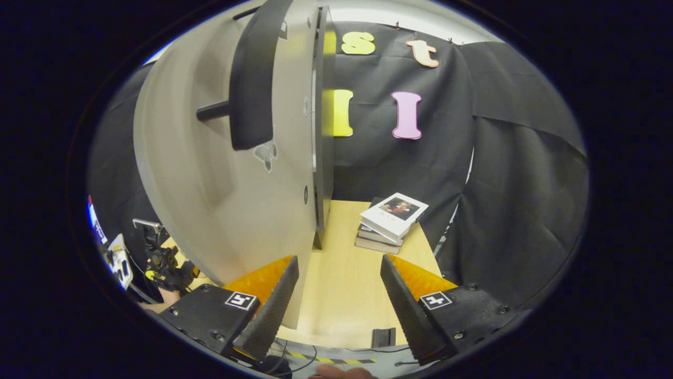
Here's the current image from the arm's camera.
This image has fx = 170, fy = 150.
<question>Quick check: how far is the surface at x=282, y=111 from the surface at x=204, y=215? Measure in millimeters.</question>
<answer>They're about 157mm apart.</answer>
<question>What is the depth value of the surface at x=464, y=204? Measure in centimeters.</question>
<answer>Roughly 76.6cm.</answer>
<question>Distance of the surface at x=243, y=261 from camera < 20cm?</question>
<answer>Yep.</answer>
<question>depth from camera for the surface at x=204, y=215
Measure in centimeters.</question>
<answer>Depth: 6.8cm.</answer>
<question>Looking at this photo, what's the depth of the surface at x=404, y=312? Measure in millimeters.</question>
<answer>Roughly 72mm.</answer>
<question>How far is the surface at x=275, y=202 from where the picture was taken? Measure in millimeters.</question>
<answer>171mm, roughly.</answer>
